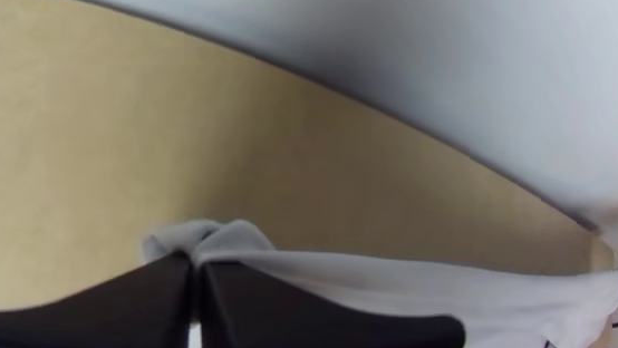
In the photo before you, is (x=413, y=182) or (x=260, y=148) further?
(x=413, y=182)

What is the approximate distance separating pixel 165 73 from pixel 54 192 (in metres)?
0.095

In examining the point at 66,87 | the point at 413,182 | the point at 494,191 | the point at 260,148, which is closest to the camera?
the point at 66,87

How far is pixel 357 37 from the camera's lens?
256 mm

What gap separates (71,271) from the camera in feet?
0.509

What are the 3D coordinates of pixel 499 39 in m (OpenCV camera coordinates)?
(0.145, -0.091, 0.245)

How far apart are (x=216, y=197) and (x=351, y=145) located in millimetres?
106

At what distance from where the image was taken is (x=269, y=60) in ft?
0.913

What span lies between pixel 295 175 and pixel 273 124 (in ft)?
0.112

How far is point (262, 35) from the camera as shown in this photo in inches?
9.98

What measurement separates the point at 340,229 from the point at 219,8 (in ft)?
0.528

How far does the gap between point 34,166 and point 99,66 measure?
0.070 m

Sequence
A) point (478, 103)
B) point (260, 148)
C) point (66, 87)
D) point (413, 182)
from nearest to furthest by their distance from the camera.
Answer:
point (66, 87)
point (260, 148)
point (413, 182)
point (478, 103)

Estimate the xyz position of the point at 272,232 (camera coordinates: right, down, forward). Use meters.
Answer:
(-0.020, 0.033, 0.218)

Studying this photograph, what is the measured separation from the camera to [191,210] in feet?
0.644

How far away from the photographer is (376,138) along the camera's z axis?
0.928 ft

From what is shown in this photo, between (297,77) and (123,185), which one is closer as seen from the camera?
(123,185)

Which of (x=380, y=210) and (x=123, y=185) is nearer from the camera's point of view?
(x=123, y=185)

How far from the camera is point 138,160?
0.187 metres

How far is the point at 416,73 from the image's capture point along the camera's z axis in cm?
29.1

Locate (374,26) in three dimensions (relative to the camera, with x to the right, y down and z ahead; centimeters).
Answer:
(4.8, -9.7, 24.6)

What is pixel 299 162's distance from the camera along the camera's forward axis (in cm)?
24.0
